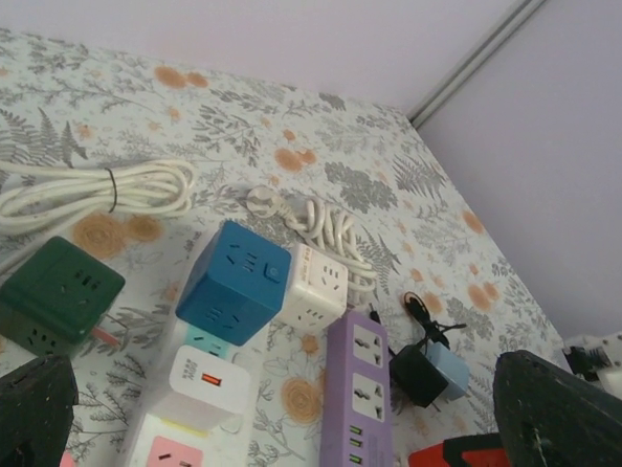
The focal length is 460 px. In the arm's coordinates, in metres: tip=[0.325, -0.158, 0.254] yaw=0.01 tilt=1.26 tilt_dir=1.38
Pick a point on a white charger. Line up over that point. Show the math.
White charger: pixel (206, 383)
Spot straight below the gripper: below the image
Gap right in the image: about 0.048 m
Gap up in the image: about 0.071 m
Image right, in the arm's axes = (cos(yaw), sin(yaw)) = (cos(0.01), sin(0.01)) = (1.000, 0.010)
Image up, in the arm's axes = (-sin(yaw), cos(yaw)) = (-0.010, 1.000)
Move = gap right * image right + gap up * image up = 0.048 * (1.000, 0.010) + 0.071 * (-0.010, 1.000) = (0.047, 0.071) m
Target = tip + move = (0.325, -0.158) + (0.047, 0.071) = (0.372, -0.087) m
Distance to move = sqrt(0.047^2 + 0.071^2) = 0.085 m
Already lined up (within 0.02 m)? 0.085 >= 0.02, so no
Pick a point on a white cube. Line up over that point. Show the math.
White cube: pixel (317, 284)
Spot straight below the gripper: below the image
Gap right in the image: about 0.148 m
Gap up in the image: about 0.189 m
Image right, in the arm's axes = (cos(yaw), sin(yaw)) = (cos(0.01), sin(0.01)) = (1.000, 0.010)
Image up, in the arm's axes = (-sin(yaw), cos(yaw)) = (-0.010, 1.000)
Move = gap right * image right + gap up * image up = 0.148 * (1.000, 0.010) + 0.189 * (-0.010, 1.000) = (0.146, 0.190) m
Target = tip + move = (0.325, -0.158) + (0.146, 0.190) = (0.471, 0.032) m
Distance to move = sqrt(0.146^2 + 0.190^2) = 0.240 m
Already lined up (within 0.02 m)? 0.240 >= 0.02, so no
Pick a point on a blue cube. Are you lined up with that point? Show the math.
Blue cube: pixel (236, 279)
Spot straight below the gripper: below the image
Gap right in the image: about 0.056 m
Gap up in the image: about 0.140 m
Image right, in the arm's axes = (cos(yaw), sin(yaw)) = (cos(0.01), sin(0.01)) = (1.000, 0.010)
Image up, in the arm's axes = (-sin(yaw), cos(yaw)) = (-0.010, 1.000)
Move = gap right * image right + gap up * image up = 0.056 * (1.000, 0.010) + 0.140 * (-0.010, 1.000) = (0.055, 0.141) m
Target = tip + move = (0.325, -0.158) + (0.055, 0.141) = (0.380, -0.017) m
Distance to move = sqrt(0.055^2 + 0.141^2) = 0.151 m
Lined up (within 0.02 m)? 0.151 >= 0.02, so no
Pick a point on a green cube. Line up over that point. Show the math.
Green cube: pixel (58, 294)
Spot straight below the gripper: below the image
Gap right in the image: about -0.046 m
Gap up in the image: about 0.113 m
Image right, in the arm's axes = (cos(yaw), sin(yaw)) = (cos(0.01), sin(0.01)) = (1.000, 0.010)
Image up, in the arm's axes = (-sin(yaw), cos(yaw)) = (-0.010, 1.000)
Move = gap right * image right + gap up * image up = -0.046 * (1.000, 0.010) + 0.113 * (-0.010, 1.000) = (-0.047, 0.113) m
Target = tip + move = (0.325, -0.158) + (-0.047, 0.113) = (0.278, -0.045) m
Distance to move = sqrt((-0.047)^2 + 0.113^2) = 0.122 m
Already lined up (within 0.02 m)? 0.122 >= 0.02, so no
